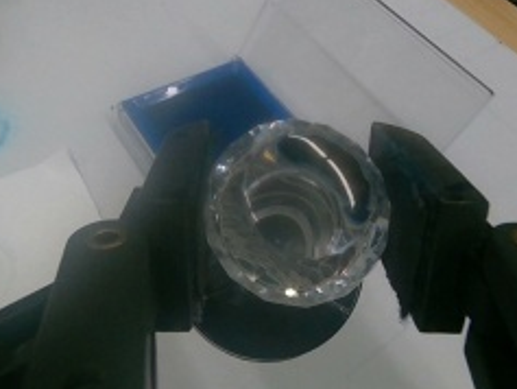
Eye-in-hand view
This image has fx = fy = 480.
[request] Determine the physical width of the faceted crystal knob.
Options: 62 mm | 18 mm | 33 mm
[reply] 33 mm
